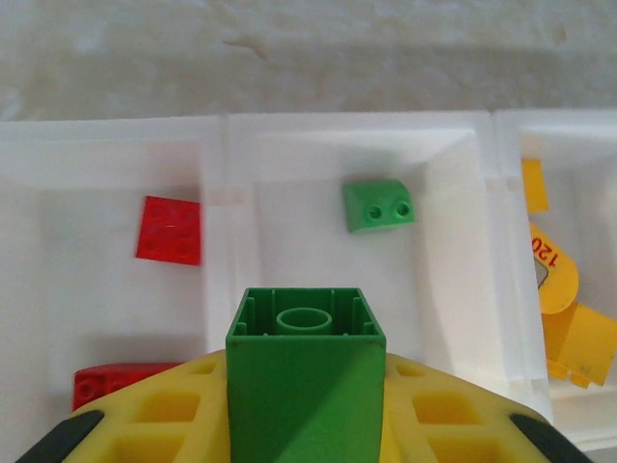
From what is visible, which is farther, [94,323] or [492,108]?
[492,108]

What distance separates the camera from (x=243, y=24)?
0.245 meters

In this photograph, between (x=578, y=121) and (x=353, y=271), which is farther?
(x=353, y=271)

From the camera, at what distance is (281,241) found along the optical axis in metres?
0.230

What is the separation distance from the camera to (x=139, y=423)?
0.197 ft

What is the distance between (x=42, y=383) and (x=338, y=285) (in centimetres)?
17.4

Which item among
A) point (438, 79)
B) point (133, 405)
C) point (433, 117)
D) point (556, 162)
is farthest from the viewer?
point (438, 79)

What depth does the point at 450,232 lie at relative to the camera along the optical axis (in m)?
0.196

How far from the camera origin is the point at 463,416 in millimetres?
65

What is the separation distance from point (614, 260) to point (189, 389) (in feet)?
0.889

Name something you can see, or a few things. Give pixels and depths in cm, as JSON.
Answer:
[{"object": "green brick", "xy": [306, 375], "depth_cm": 7.4}]

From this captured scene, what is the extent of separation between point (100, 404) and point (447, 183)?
17.9cm

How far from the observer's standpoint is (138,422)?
0.199ft

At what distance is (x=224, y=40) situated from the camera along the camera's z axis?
0.796 feet

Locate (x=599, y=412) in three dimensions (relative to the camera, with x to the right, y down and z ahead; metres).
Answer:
(0.166, 0.099, 0.210)

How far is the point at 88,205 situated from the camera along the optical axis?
0.713ft

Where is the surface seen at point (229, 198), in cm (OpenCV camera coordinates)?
(-2.9, -1.5, 15.5)

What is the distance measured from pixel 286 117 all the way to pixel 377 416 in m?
0.127
